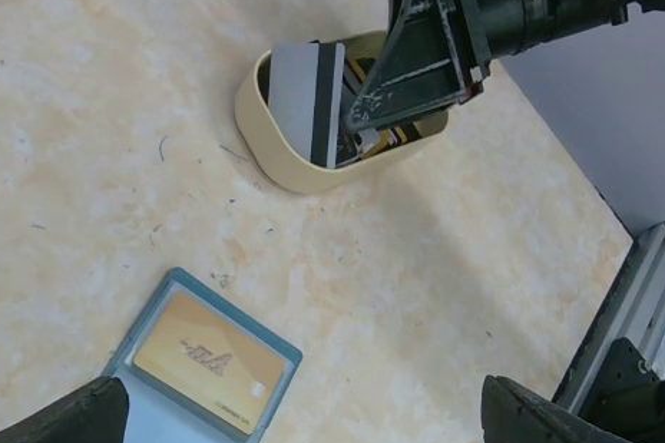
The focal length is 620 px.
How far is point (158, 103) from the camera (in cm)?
43.0
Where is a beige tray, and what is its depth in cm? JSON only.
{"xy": [293, 172], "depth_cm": 44.6}
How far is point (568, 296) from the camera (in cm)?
61.0
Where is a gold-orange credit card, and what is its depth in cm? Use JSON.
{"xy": [217, 366], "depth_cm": 38.3}
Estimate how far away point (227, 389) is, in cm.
38.2
